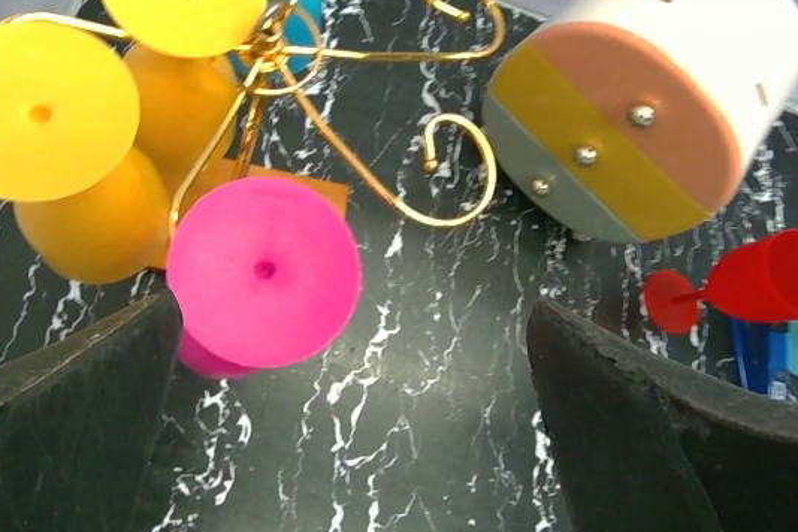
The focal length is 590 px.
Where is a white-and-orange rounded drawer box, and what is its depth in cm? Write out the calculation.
Position in the image: (629, 114)
Edges: (575, 0), (737, 188)
Apparent size = sqrt((737 - 575)**2 + (188 - 0)**2) = 248 px
True size ~ 20.3 cm
Depth = focal length * true size / apparent size = 590 * 20.3 / 248 = 48.3 cm
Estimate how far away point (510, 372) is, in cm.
60.1
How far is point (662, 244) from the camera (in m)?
0.69
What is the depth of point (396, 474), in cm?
54.5
